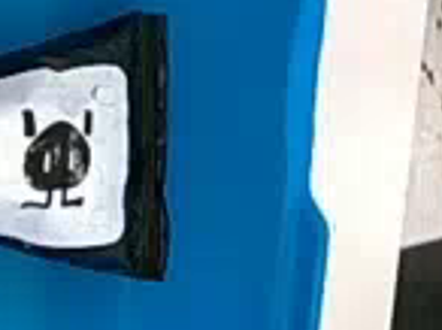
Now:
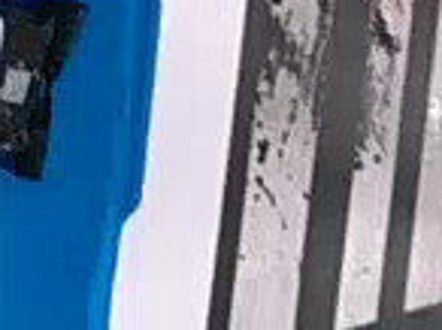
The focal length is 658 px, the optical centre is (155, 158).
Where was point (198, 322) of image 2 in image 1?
[399, 163]
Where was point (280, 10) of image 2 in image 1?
out of view
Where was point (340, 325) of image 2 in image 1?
out of view
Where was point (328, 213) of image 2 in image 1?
out of view
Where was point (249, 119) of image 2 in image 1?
out of view
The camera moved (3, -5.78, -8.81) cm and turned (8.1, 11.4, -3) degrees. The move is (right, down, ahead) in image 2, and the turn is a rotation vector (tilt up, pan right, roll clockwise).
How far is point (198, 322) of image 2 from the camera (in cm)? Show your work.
Same point in image 1: (399, 163)
Lens distortion: small
Without the rotation = (399, 163) rotated by (-8.1, -11.4, 3) degrees = (257, 263)
Parallax in x = 257 - 198 = 59 px
Pixels from centre = 257 - 155 = 102 px
Depth = (focal length · move right - pixels from centre · move ahead) / parallax = (658 · 3 - 102 · (-8.81)) / 59 = (1974 - (-898.62)) / 59 = 2872.62 / 59 = 48.7 cm
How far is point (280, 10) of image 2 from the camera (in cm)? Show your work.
Same point in image 1: out of view, so can't triangulate
Depth ≈ 196.6 cm
